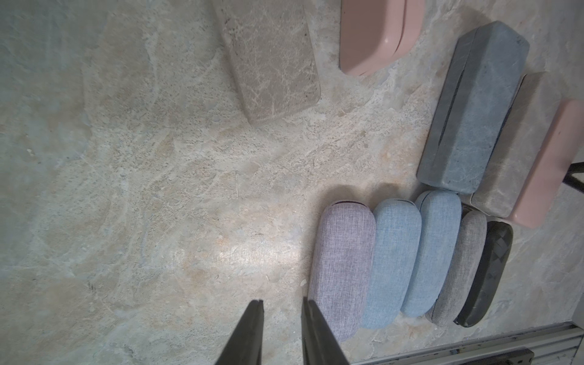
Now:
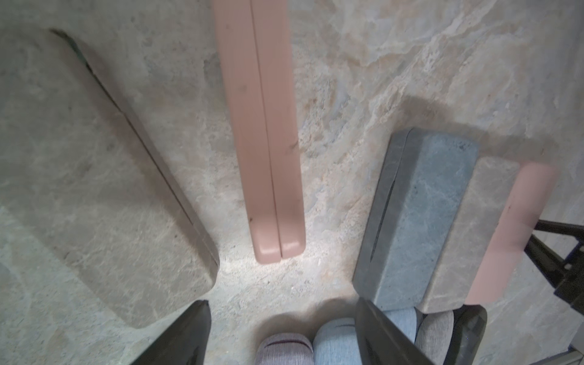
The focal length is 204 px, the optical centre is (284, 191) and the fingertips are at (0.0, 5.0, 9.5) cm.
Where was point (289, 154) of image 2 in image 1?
out of view
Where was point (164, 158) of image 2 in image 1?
out of view
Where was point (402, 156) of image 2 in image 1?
[471, 48]
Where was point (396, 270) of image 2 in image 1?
[464, 146]
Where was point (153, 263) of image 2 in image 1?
[284, 55]
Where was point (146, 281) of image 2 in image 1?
[274, 72]
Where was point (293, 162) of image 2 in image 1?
out of view
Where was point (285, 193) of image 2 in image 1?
out of view
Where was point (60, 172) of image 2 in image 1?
out of view
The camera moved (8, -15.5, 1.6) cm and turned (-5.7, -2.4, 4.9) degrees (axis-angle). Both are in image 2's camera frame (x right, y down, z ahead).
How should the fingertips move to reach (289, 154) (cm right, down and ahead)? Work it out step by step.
Same point in image 1: out of view, so can't triangulate
Depth by eye ≈ 9.5 cm
Right of the camera = (x − centre x) × depth ÷ focal length = (289 − 284) × 9.5 ÷ 204 = 0.2 cm
Down from the camera = (y − centre y) × depth ÷ focal length = (154 − 191) × 9.5 ÷ 204 = -1.7 cm
From the fingertips = (right, down, depth) − fingertips = (0.2, -1.7, 9.5) − (0.0, 5.0, 9.5) = (0.2, -6.7, 0.0) cm
Between the fingers? no
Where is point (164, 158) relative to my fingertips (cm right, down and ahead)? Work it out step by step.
Same point in image 1: out of view, so can't triangulate
Depth by eye ≈ 14.4 cm
Right of the camera = (x − centre x) × depth ÷ focal length = (164 − 284) × 14.4 ÷ 204 = -8.5 cm
Down from the camera = (y − centre y) × depth ÷ focal length = (158 − 191) × 14.4 ÷ 204 = -2.3 cm
From the fingertips = (right, down, depth) − fingertips = (-8.5, -2.3, 14.4) − (0.0, 5.0, 9.5) = (-8.5, -7.3, 4.9) cm
Between the fingers? no
